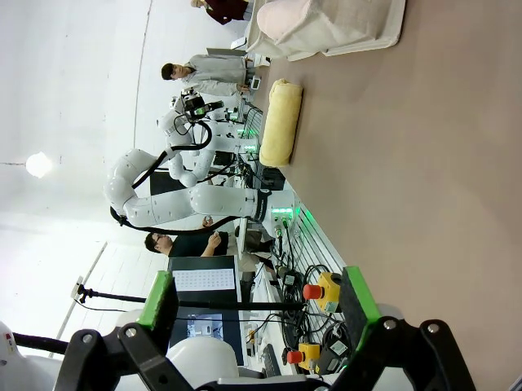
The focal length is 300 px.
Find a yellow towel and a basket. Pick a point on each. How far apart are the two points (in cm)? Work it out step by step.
Yellow towel: at (280, 122), depth ≈ 70.1 cm
Basket: at (351, 28), depth ≈ 31.9 cm
Difference across the image ≈ 7.3 cm
Depth difference = 70.1 − 31.9 = 38.2 cm
Total distance = √(difference across the image² + depth difference²) = √(7.3² + 38.2²) = 38.9 cm
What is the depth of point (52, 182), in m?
4.044
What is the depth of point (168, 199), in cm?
103.3
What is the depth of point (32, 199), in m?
3.955
